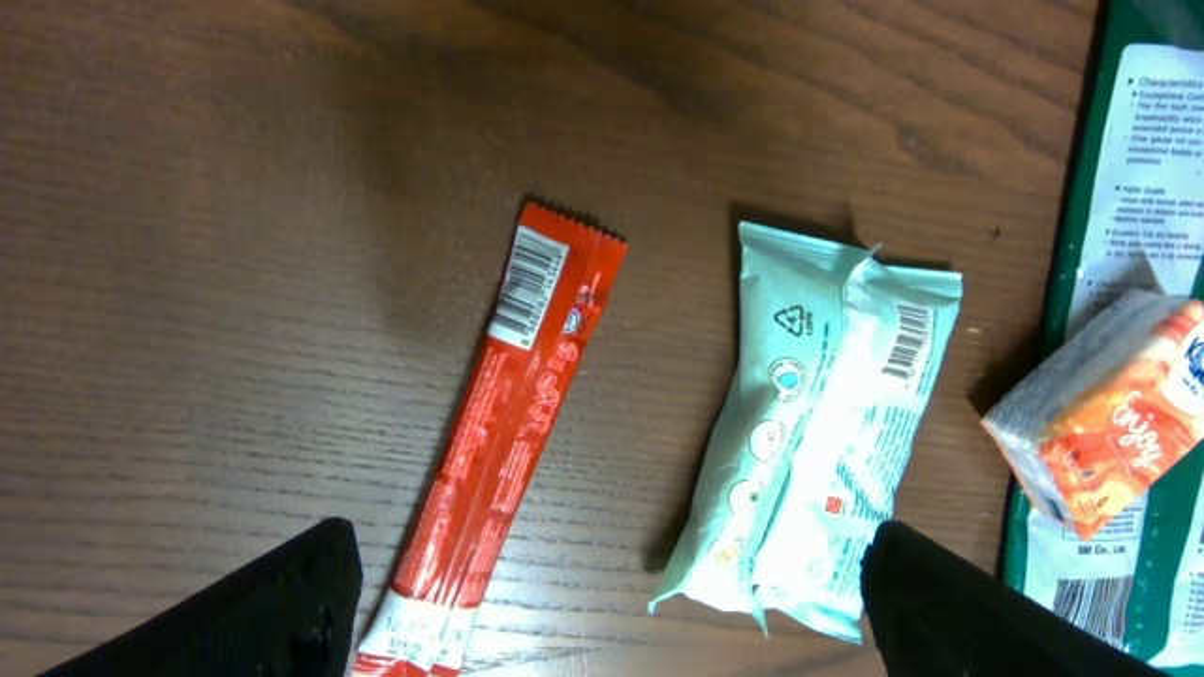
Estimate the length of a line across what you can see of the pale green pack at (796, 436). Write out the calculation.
Real size ≈ 6.6 cm
Opposite edges: (717, 418), (907, 463)
Size in pixels = √((907 − 717)² + (463 − 418)²) = 195 px
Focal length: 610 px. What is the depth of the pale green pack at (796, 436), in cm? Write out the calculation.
Depth = focal length × real size / size in pixels = 610 × 6.6 / 195 = 20.6 cm
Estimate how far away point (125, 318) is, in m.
0.164
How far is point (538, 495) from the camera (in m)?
0.198
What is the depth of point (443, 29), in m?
0.167
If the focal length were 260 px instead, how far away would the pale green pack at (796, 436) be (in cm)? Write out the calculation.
Depth = focal length × real size / size in pixels = 260 × 6.6 / 195 = 8.8 cm
